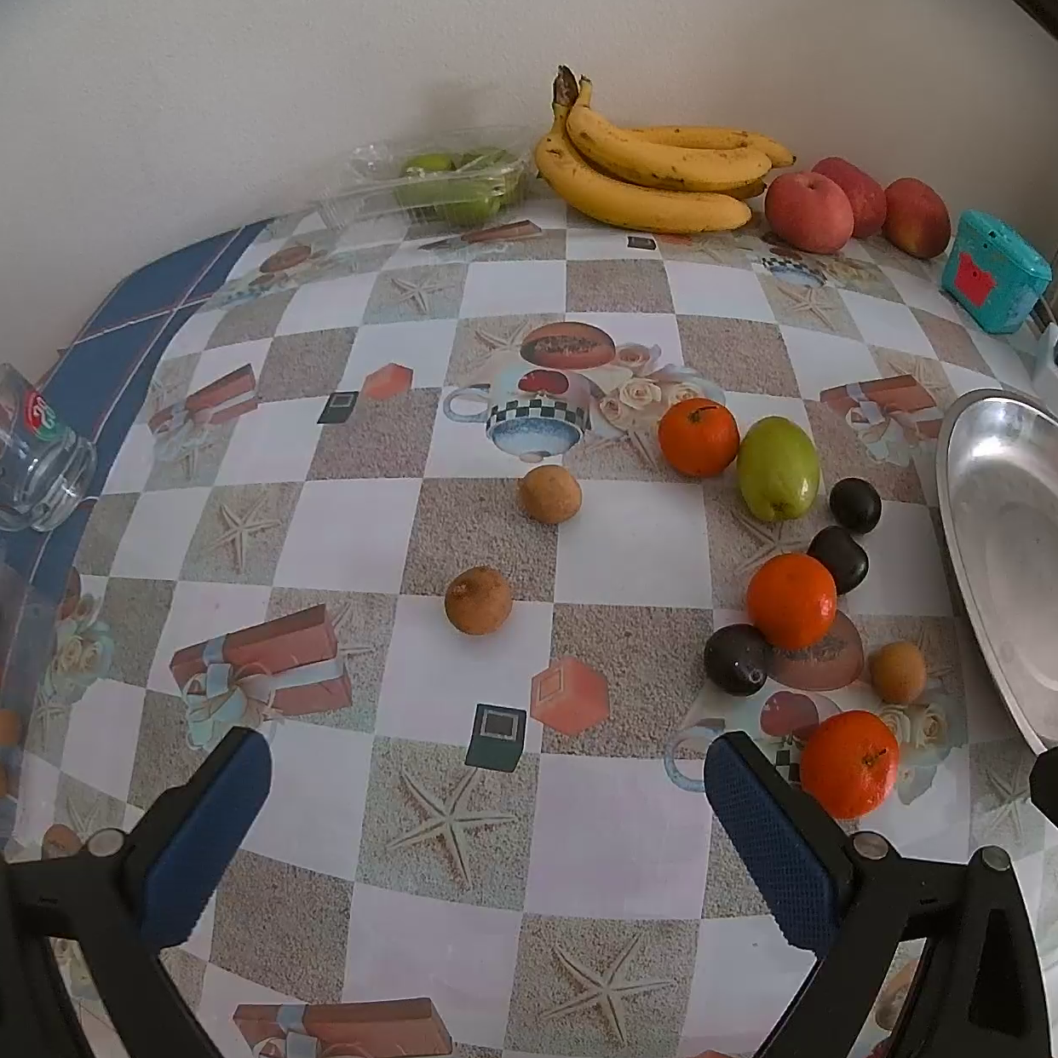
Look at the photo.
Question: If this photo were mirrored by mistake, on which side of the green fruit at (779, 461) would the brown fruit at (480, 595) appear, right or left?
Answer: Right.

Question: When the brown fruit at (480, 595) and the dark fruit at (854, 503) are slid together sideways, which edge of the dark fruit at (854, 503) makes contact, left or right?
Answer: Left.

